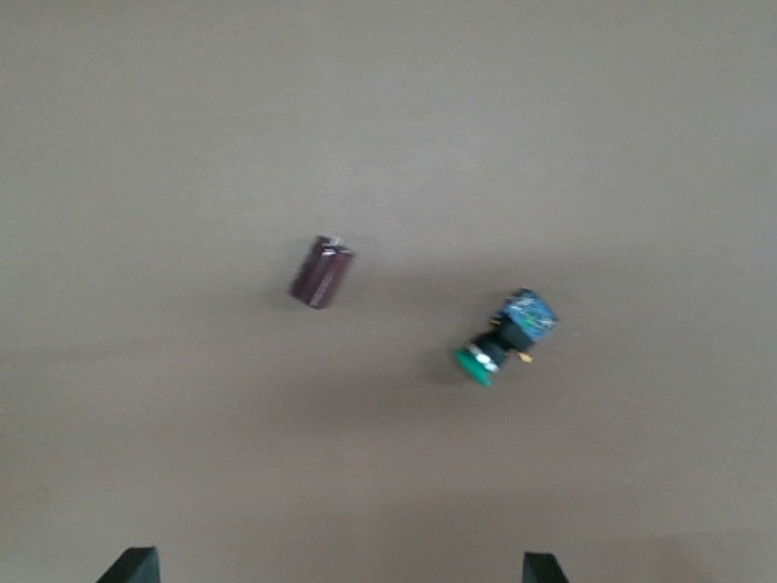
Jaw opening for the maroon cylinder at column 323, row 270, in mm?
32 millimetres.
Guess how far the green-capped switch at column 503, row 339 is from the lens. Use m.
0.480 metres.
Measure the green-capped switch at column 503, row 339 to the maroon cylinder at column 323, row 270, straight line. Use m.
0.149 metres.
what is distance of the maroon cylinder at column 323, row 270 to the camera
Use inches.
18.4 inches.
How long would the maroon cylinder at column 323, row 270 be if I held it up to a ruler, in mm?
53 millimetres.
